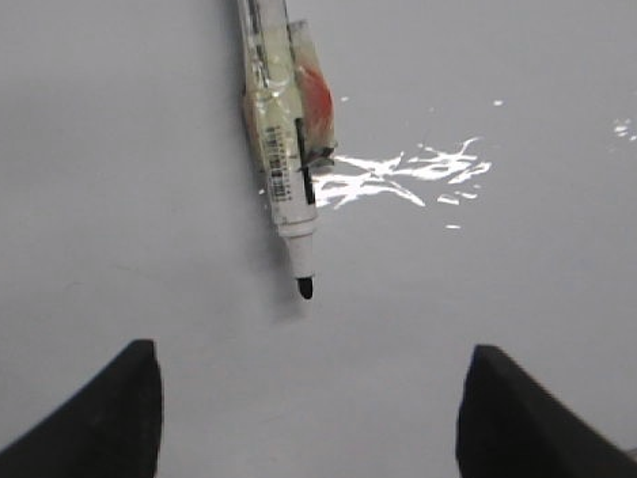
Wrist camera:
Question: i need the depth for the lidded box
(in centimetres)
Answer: I'd need a view that shows the lidded box, and this one doesn't.

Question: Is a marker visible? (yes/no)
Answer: yes

